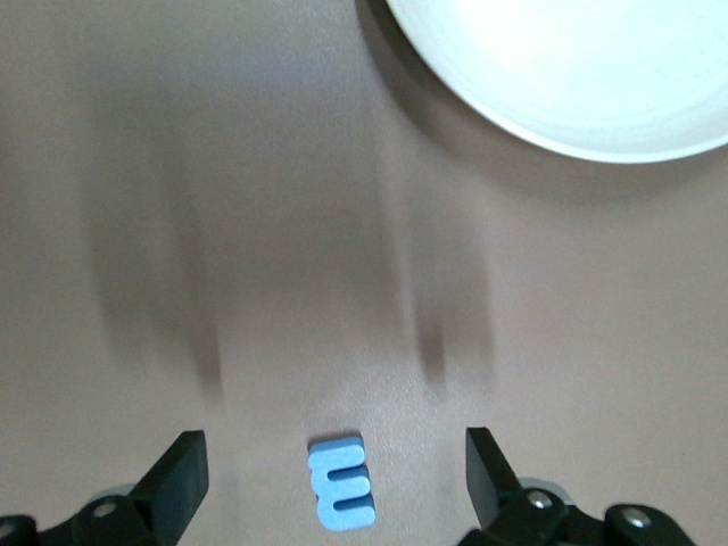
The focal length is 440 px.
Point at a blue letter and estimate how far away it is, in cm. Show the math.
Position in the image: (339, 489)
Edges: (312, 488), (368, 479)
Size in the image = √((368 - 312)² + (488 - 479)²) = 57 px
Physical size ≈ 2.3 cm
Distance = focal length · physical size / size in the image = 440 · 2.3 / 57 = 17.8 cm
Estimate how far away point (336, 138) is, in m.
0.18
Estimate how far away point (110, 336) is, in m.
0.18
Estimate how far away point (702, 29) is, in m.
0.18
